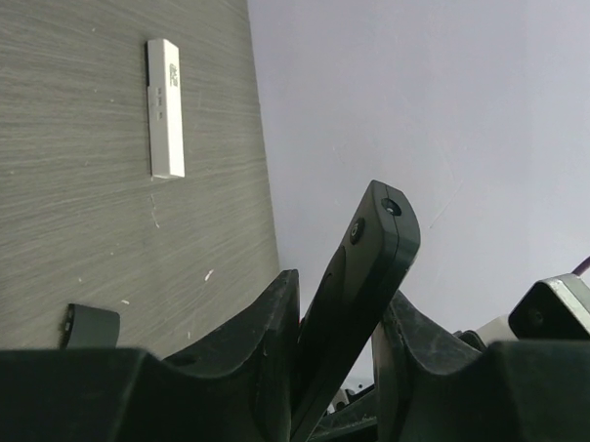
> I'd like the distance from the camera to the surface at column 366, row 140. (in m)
It's roughly 0.808 metres from the lens.
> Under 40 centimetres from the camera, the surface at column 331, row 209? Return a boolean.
False
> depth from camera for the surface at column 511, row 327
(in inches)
That's 8.3 inches.
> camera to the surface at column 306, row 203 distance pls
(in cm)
About 85.7 centimetres from the camera.
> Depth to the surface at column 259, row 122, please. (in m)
Estimated at 0.820 metres.
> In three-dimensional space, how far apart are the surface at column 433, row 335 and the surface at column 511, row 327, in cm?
My estimate is 15.6 centimetres.
